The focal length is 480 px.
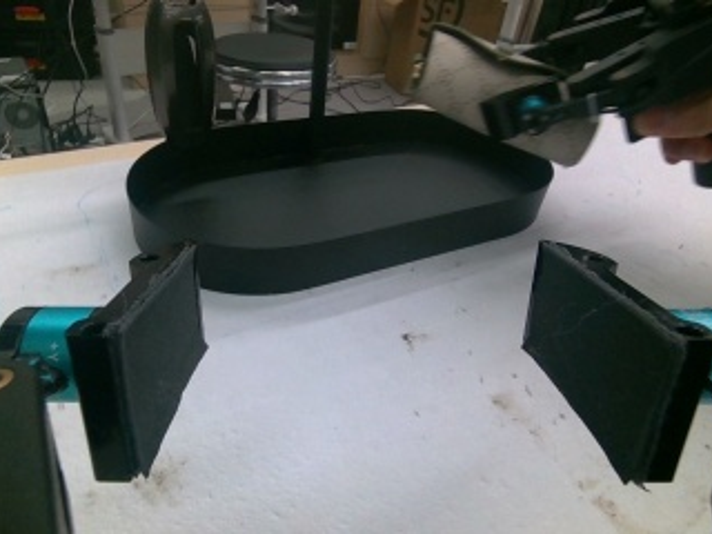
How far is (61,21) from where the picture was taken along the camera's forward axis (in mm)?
2114

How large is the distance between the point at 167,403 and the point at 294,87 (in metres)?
1.10

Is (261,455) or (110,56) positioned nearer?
(261,455)

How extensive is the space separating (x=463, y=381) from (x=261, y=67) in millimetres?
998

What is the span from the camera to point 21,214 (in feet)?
0.93

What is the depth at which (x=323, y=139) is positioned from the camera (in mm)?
391

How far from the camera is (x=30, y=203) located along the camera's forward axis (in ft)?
0.96

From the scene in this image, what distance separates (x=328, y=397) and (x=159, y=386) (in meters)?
0.13

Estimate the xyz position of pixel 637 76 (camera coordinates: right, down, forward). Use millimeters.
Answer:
(135, -92, 241)

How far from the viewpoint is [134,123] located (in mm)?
1988

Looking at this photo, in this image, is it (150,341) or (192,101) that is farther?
(192,101)

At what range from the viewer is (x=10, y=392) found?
2.25 inches

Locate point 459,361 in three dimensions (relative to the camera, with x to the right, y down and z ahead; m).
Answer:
(0.048, 0.045, 0.231)

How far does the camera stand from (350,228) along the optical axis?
0.32 meters

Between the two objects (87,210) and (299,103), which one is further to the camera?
(299,103)

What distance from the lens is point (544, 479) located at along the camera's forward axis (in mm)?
187

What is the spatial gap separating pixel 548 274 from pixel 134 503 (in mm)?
149
